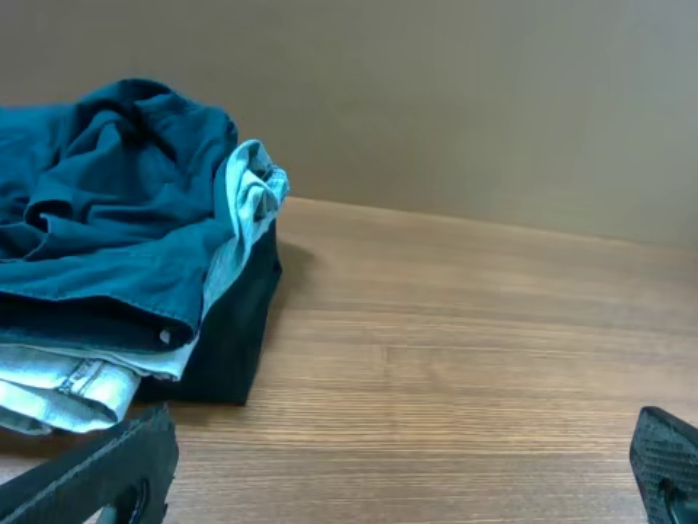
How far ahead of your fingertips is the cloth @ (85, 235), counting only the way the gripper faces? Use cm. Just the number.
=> 17.3
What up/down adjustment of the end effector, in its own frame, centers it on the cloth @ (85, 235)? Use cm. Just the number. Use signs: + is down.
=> 2.9
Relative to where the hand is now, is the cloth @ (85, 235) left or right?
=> left
